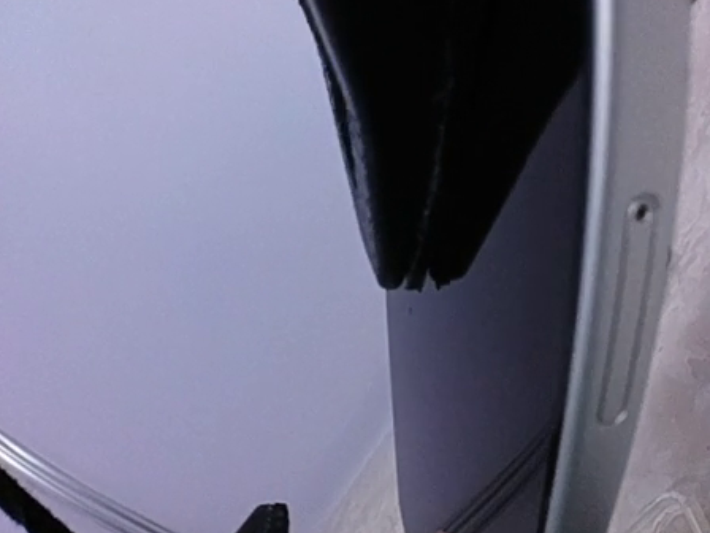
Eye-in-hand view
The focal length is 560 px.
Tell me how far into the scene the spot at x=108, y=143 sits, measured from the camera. 23.4 in
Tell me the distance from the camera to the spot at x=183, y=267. 24.6 in
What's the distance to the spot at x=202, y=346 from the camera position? 25.4 in
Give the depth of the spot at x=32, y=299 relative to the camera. 25.3 in
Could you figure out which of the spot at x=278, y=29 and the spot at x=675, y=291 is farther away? the spot at x=278, y=29
